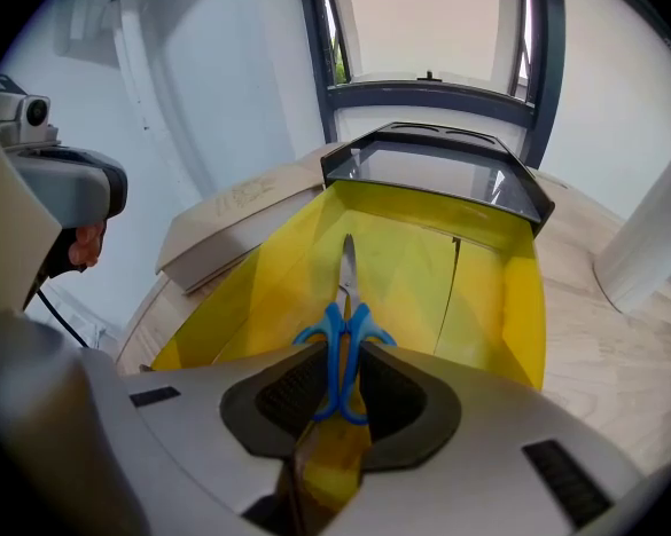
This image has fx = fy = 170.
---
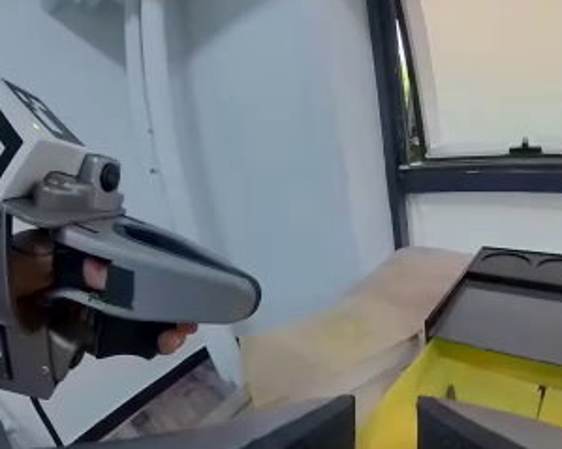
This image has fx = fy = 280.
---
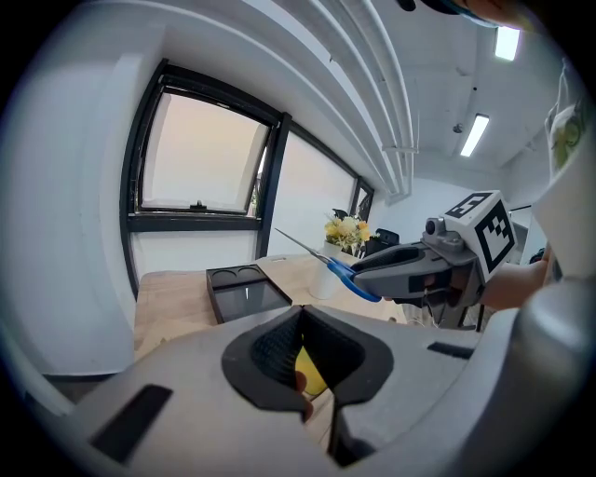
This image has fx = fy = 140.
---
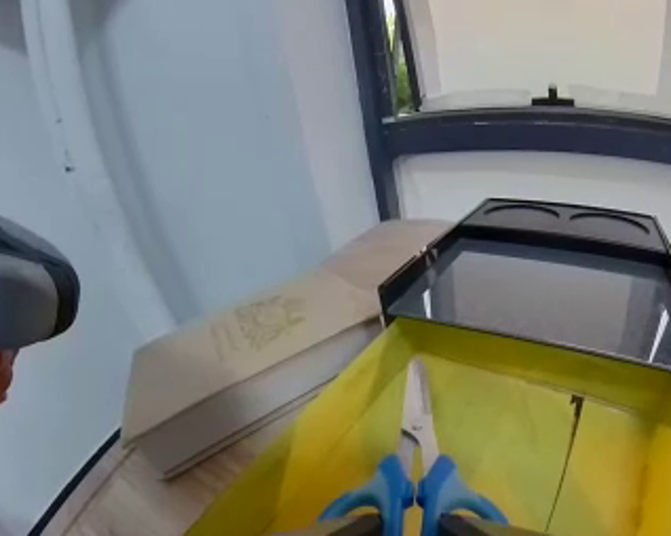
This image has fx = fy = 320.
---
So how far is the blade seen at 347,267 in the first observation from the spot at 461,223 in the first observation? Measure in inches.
4.6
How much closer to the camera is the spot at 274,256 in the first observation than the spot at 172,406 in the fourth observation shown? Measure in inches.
2.5
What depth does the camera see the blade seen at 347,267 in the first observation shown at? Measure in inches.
5.9
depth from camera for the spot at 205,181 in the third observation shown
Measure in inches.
33.5
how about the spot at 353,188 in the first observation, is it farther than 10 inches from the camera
no
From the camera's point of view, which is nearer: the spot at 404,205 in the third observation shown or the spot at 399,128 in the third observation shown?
spot at 399,128 in the third observation shown
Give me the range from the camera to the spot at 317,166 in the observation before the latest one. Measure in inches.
56.7
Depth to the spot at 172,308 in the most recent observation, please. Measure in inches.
45.8
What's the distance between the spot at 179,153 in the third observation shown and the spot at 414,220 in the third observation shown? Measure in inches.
169.0
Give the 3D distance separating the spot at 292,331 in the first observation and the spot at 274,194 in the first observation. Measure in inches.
6.1
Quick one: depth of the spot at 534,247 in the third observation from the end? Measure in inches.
26.9
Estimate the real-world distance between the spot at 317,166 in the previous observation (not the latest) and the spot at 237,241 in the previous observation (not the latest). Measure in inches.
44.6
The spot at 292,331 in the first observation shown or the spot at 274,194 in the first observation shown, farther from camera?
spot at 274,194 in the first observation shown
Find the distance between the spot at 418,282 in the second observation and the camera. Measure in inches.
20.1
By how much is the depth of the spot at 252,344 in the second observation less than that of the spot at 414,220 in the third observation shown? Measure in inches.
99.8
